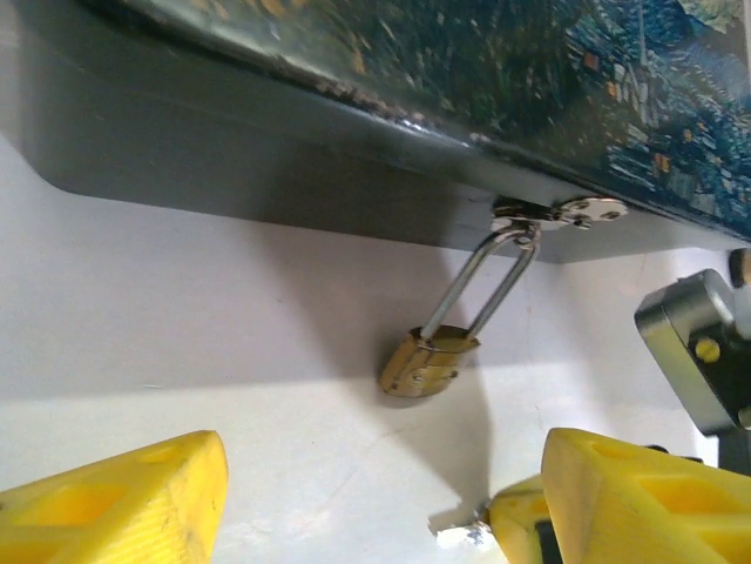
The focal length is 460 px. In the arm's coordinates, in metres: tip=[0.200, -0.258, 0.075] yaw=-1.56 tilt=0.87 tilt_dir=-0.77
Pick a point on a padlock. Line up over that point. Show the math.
Padlock: pixel (428, 363)
Going straight down, the gripper lands at: (256, 416)
Offset right in the picture ≈ 0.052 m
Offset up in the picture ≈ 0.015 m
Picture right, in the arm's axes = (cos(yaw), sin(yaw)) = (cos(-1.56), sin(-1.56)) = (0.011, -1.000)
Picture up, in the arm's axes = (-sin(yaw), cos(yaw)) = (1.000, 0.011)
Move = offset right · picture right + offset up · picture up = 0.052 · (0.011, -1.000) + 0.015 · (1.000, 0.011) = (0.016, -0.052) m
Goal = tip + move = (0.200, -0.258) + (0.016, -0.052) = (0.216, -0.310) m
Length of the move = √(0.016² + (-0.052)²) = 0.054 m
Lined up before the move (within 0.02 m)? 0.054 ≥ 0.02, so no
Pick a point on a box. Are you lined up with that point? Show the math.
Box: pixel (469, 71)
Going straight down, the gripper lands at: (256, 416)
Offset right in the picture ≈ 0.001 m
Offset up in the picture ≈ 0.071 m
Picture right, in the arm's axes = (cos(yaw), sin(yaw)) = (cos(-1.56), sin(-1.56)) = (0.011, -1.000)
Picture up, in the arm's axes = (-sin(yaw), cos(yaw)) = (1.000, 0.011)
Move = offset right · picture right + offset up · picture up = 0.001 · (0.011, -1.000) + 0.071 · (1.000, 0.011) = (0.071, 0.000) m
Goal = tip + move = (0.200, -0.258) + (0.071, 0.000) = (0.271, -0.258) m
Length of the move = √(0.071² + 0.000²) = 0.071 m
Lined up (within 0.02 m)? 0.071 ≥ 0.02, so no
